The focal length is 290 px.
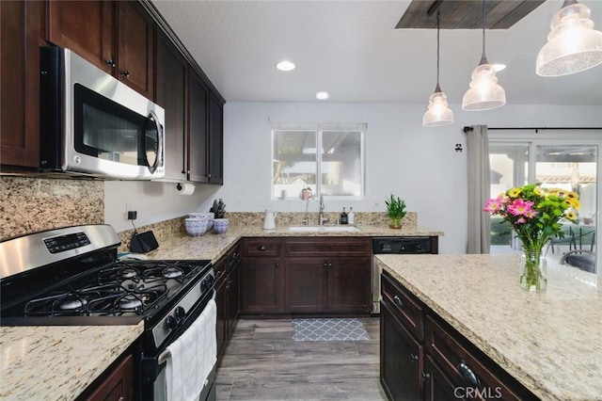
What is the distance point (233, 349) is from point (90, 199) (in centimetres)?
161

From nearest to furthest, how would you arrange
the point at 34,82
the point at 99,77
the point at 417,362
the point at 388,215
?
1. the point at 34,82
2. the point at 99,77
3. the point at 417,362
4. the point at 388,215

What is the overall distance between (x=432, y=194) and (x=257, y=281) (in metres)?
2.42

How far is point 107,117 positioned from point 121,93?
14 centimetres

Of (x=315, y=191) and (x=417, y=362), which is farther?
(x=315, y=191)

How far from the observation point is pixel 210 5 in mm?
1650

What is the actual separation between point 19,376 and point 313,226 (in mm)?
2946

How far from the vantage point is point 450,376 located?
3.46ft

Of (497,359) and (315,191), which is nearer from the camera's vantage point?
(497,359)

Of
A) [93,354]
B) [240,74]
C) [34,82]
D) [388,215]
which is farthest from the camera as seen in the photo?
[388,215]

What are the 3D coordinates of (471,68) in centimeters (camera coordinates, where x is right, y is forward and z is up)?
(150, 252, 116)

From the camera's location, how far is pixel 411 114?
3600 millimetres

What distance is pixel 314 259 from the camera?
2961 mm

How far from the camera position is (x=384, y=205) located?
362 centimetres

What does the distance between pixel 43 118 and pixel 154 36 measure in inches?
42.8

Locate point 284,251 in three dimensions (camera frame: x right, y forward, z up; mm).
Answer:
(-170, 2949, -530)

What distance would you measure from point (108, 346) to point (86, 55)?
3.62 feet

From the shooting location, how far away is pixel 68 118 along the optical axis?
947 millimetres

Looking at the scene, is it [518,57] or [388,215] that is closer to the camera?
[518,57]

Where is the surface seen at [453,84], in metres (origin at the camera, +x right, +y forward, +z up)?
(1.56, 2.91, 1.18)

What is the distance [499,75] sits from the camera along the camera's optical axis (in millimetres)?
2721

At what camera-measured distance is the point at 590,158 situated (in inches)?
148

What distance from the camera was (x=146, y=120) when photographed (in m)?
1.41
